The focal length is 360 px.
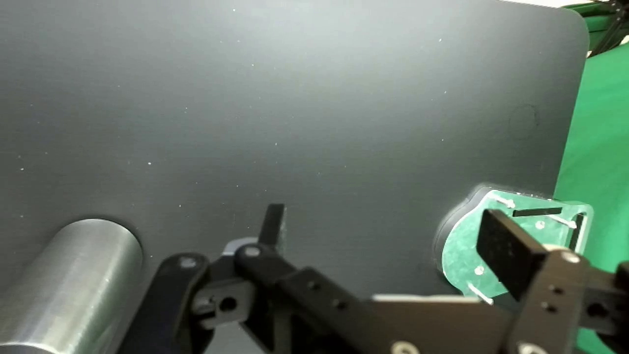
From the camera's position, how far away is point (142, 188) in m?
0.41

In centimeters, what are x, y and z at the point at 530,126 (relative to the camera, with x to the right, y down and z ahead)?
(32.8, -8.0, 55.3)

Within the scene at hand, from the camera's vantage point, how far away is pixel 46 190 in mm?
386

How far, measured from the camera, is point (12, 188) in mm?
377

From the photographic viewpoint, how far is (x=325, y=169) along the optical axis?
475mm

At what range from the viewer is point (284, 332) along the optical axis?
9.8cm

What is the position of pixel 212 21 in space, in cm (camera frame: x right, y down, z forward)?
(-11.2, -17.0, 38.9)

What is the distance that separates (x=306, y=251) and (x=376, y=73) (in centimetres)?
25.4

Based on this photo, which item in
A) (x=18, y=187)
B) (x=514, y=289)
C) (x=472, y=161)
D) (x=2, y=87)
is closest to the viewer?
(x=514, y=289)

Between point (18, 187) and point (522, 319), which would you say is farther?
point (18, 187)

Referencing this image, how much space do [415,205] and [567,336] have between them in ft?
1.53

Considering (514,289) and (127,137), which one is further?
(127,137)

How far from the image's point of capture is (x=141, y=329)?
8.2 centimetres

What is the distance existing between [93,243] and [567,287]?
391 mm

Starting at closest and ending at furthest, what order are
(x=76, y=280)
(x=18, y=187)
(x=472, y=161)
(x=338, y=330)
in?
1. (x=338, y=330)
2. (x=76, y=280)
3. (x=18, y=187)
4. (x=472, y=161)

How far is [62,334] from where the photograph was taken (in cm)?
24.7

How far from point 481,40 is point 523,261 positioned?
0.45 m

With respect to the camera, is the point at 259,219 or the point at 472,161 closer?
the point at 259,219

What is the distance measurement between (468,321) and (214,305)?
0.238 feet

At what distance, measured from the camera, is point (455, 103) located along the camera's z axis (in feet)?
1.66

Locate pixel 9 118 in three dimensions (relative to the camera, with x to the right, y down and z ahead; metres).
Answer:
(-0.306, -0.060, 0.360)

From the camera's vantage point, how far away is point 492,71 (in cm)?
50.8

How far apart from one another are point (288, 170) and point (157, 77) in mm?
182
